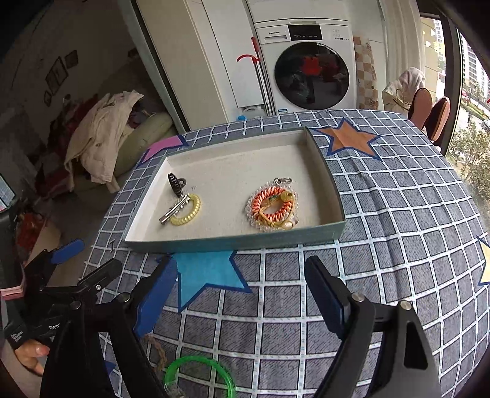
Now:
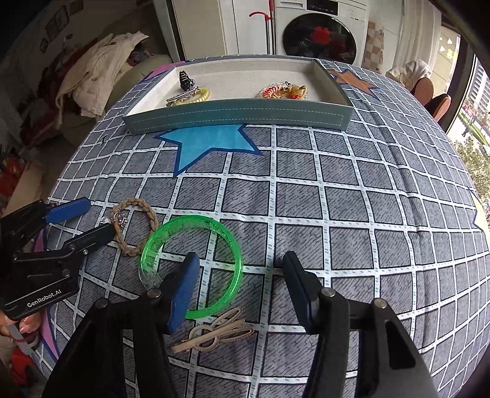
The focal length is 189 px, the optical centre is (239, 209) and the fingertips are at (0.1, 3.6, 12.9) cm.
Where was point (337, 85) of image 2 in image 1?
[332, 174]
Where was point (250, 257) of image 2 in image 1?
[241, 381]
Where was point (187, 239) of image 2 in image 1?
[196, 366]
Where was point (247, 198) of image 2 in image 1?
[238, 338]
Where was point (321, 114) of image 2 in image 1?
[310, 235]
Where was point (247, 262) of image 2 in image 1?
[239, 384]
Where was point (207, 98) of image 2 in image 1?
[198, 211]
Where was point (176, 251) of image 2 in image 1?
[189, 374]
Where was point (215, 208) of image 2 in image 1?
[213, 346]
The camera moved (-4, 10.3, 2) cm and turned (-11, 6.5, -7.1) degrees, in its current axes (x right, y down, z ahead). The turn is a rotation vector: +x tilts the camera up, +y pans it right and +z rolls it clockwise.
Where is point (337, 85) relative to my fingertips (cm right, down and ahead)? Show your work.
Same point in image 1: (332, 174)
Lens distortion: too large to triangulate
Depth by eye ≈ 19.4 cm
Right of the camera ≈ 13.6 cm
Down from the camera ≈ -17.1 cm
From the fingertips = (right, down, depth) − fingertips = (13.6, -17.1, 19.4) − (0.1, 3.6, 12.9) = (13.5, -20.7, 6.5) cm
Would closing now pinch that exact spot? no
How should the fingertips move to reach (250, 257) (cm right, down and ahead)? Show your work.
Same point in image 1: (241, 381)
Lens distortion: too large to triangulate
Depth by eye ≈ 12.9 cm
Right of the camera = (x − centre x) × depth ÷ focal length = (250 − 239) × 12.9 ÷ 189 = 0.8 cm
Down from the camera = (y − centre y) × depth ÷ focal length = (257 − 209) × 12.9 ÷ 189 = 3.3 cm
From the fingertips = (right, down, depth) − fingertips = (0.8, 3.3, 12.9) − (0.1, 3.6, 12.9) = (0.7, -0.3, 0.0) cm
Would closing now pinch that exact spot? yes
